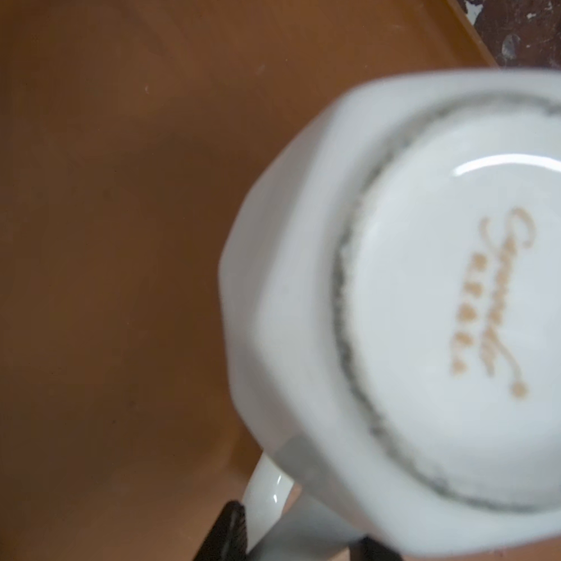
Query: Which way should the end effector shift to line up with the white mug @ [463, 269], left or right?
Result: right
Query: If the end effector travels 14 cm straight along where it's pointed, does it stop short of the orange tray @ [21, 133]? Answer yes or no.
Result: no
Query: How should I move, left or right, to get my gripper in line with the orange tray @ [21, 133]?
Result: left
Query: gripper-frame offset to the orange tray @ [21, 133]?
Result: left 10.5 cm; up 7.8 cm; forward 9.8 cm
